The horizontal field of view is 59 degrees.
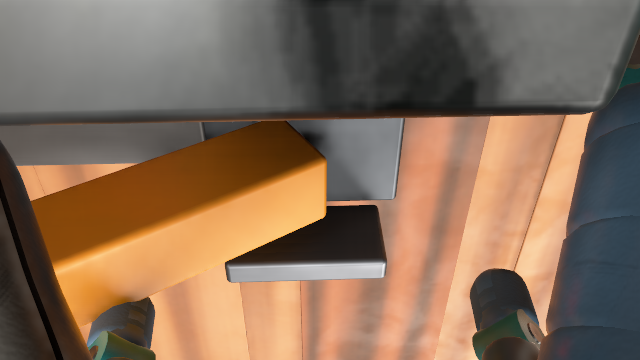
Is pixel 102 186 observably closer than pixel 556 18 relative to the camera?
No

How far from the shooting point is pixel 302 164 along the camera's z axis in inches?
6.30

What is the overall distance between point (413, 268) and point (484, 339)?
175 mm

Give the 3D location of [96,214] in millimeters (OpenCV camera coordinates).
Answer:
(-56, 9, 144)

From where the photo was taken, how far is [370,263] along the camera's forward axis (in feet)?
0.641

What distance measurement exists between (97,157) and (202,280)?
136 mm

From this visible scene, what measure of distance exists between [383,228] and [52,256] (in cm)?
18.7

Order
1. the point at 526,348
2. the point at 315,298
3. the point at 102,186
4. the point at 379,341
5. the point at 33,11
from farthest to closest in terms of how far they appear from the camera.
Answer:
1. the point at 379,341
2. the point at 315,298
3. the point at 102,186
4. the point at 526,348
5. the point at 33,11

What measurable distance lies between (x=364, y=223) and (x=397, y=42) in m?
0.178

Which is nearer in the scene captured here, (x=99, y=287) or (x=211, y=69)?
(x=211, y=69)

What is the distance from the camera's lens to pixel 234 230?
0.515ft

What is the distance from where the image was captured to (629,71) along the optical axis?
0.198 feet

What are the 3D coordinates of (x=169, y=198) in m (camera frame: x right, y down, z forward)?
(-0.039, 0.005, 0.149)

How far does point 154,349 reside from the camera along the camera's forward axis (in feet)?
1.165

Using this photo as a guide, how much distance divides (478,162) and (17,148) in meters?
0.192

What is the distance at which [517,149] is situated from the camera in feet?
0.878

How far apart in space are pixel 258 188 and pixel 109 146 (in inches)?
2.68

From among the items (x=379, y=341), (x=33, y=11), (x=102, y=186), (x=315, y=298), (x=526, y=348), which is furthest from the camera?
(x=379, y=341)

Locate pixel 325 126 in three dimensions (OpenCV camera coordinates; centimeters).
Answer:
(0.2, -1.8, 19.4)

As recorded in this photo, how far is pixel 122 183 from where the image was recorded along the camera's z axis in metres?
0.153

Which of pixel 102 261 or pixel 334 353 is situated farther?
pixel 334 353

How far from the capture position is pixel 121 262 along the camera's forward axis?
141mm

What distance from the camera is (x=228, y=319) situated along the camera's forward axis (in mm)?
338
